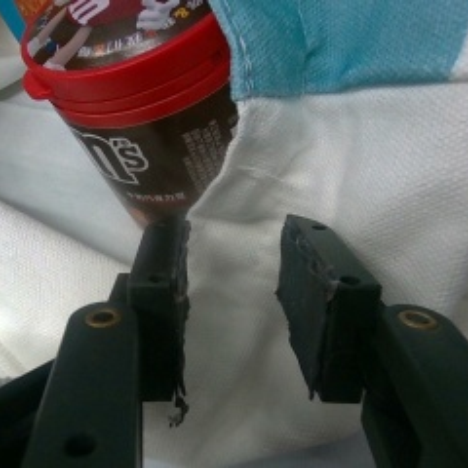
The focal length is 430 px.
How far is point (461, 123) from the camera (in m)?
0.085
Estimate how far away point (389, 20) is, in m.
0.093
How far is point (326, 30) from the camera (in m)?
0.105
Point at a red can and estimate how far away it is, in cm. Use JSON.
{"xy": [127, 57], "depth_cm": 9.1}
